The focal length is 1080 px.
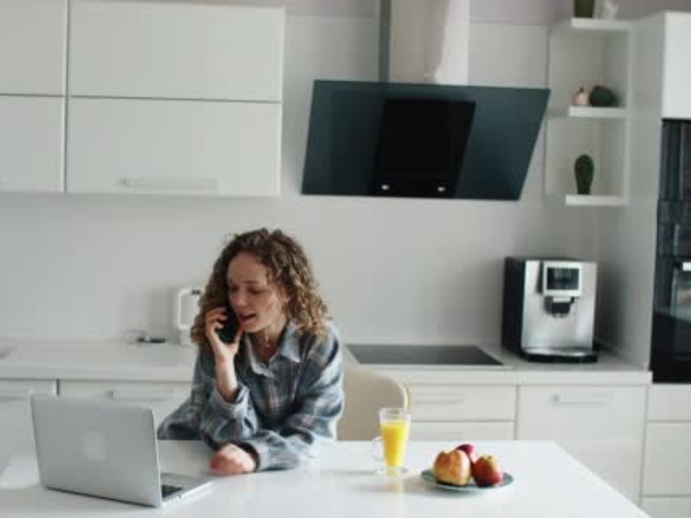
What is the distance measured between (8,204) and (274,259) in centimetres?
193

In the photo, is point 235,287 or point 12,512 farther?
point 235,287

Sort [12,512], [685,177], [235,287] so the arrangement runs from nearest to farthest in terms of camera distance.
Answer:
[12,512] < [235,287] < [685,177]

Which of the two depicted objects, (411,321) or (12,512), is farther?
(411,321)

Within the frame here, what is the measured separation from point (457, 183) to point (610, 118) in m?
0.62

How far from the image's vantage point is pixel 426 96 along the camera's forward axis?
379cm

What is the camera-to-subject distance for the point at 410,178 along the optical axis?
3.95 metres

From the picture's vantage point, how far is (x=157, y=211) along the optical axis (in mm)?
4049

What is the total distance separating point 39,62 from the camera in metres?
3.58

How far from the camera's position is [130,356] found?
12.2 feet

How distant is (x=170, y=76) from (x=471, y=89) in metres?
1.06

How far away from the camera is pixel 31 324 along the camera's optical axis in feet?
13.2

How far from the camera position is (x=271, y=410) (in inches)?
97.4

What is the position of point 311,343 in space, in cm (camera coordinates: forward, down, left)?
(248, 20, 8)

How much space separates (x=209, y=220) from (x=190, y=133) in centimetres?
49

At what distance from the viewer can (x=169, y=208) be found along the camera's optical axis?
13.3 feet

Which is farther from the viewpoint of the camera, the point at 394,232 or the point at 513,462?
the point at 394,232

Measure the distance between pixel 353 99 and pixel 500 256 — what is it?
90cm

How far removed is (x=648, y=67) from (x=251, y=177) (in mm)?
1438

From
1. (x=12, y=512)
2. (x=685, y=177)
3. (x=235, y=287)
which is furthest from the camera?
(x=685, y=177)

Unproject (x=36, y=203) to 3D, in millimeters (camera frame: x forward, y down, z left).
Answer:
(3985, -209, 1155)

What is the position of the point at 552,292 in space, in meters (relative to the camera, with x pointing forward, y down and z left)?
(3.94, 0.12, -0.75)

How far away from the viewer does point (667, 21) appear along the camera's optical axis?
368 centimetres
